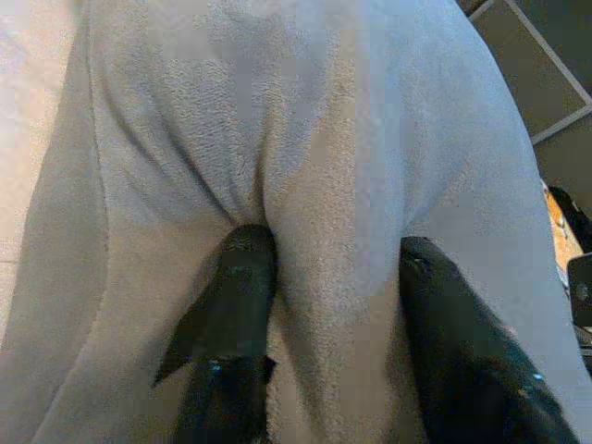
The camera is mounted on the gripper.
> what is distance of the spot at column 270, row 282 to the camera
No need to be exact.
8 cm.
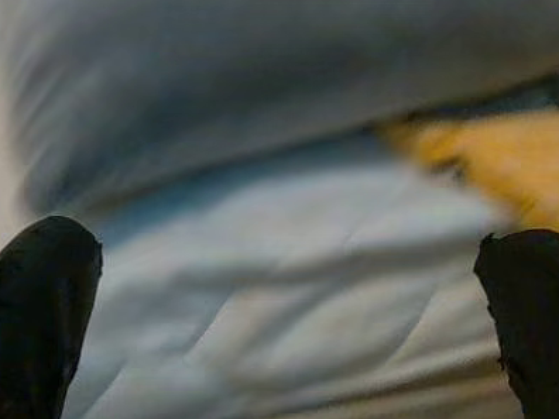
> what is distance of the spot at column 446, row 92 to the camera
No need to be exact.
35 cm.
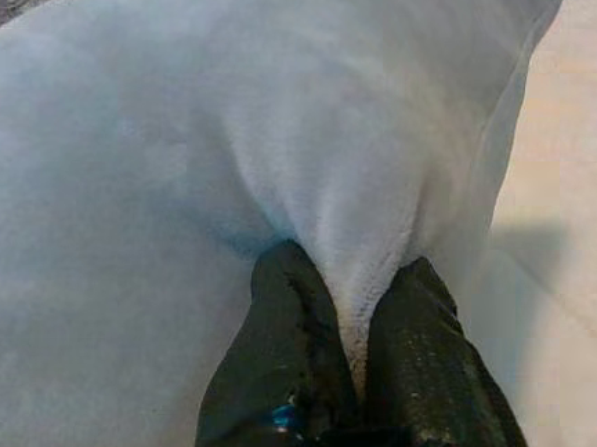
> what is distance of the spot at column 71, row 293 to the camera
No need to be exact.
10 cm.
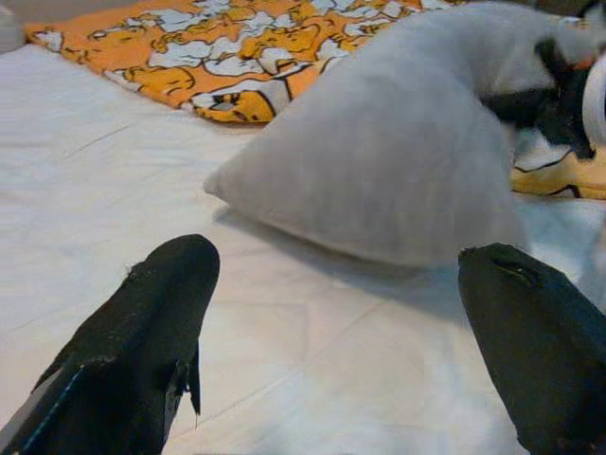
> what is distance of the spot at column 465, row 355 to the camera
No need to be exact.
28 cm.
